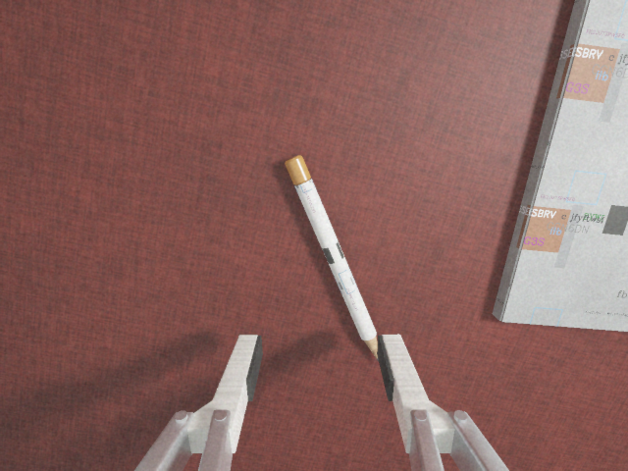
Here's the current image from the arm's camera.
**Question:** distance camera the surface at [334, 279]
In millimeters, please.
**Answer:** The surface at [334, 279] appears at a camera distance of 208 mm.

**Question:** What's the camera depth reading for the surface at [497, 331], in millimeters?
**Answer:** The distance from the camera to the surface at [497, 331] is 221 mm.

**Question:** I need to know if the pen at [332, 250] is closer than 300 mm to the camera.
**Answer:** Yes.

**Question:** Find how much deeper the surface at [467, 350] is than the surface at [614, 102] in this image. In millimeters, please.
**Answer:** The camera's distance to the surface at [467, 350] is greater than its distance to the surface at [614, 102] by 47 mm.

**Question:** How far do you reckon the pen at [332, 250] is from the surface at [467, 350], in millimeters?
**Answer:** In the real scene, the pen at [332, 250] and the surface at [467, 350] are separated by 112 mm, point to point.

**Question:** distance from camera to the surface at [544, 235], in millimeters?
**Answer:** The surface at [544, 235] appears at a camera distance of 195 mm.

